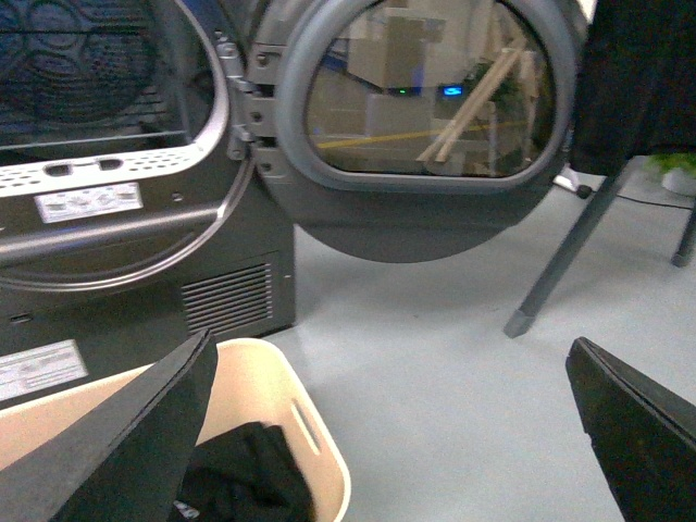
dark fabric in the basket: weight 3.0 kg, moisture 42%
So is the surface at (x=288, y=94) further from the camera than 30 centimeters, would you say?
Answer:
yes
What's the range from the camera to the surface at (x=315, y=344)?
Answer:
89.0 centimeters
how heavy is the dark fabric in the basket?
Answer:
it weighs 3.0 kg.
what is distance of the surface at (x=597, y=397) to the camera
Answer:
8.9 centimeters
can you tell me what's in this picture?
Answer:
a robot gripper is reaching toward a cream basket with dark fabric in it, in front of a big grey laundry machine with its door open.
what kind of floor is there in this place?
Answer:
it's a plain, smooth, light grey floor.
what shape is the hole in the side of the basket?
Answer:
a long, narrow slot
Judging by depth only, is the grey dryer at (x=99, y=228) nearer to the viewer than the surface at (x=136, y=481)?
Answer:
no
